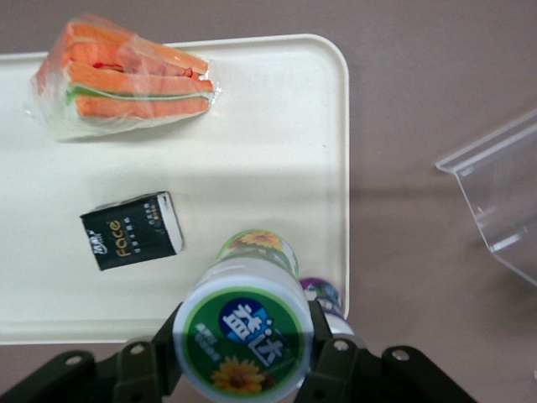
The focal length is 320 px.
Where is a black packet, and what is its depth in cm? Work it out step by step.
Position in the image: (132, 231)
Opposite edges: (90, 244), (177, 220)
Apparent size = √((177 - 90)² + (244 - 220)²) = 90 px
Actual size ≈ 7.4 cm
Distance from the camera = focal length × actual size / apparent size = 320 × 7.4 / 90 = 26.3 cm
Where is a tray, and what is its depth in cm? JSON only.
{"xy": [277, 117], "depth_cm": 27.3}
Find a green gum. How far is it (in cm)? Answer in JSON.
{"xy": [243, 341], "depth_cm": 12.0}
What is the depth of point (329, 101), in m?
0.267
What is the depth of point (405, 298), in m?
0.306
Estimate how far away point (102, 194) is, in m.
0.295
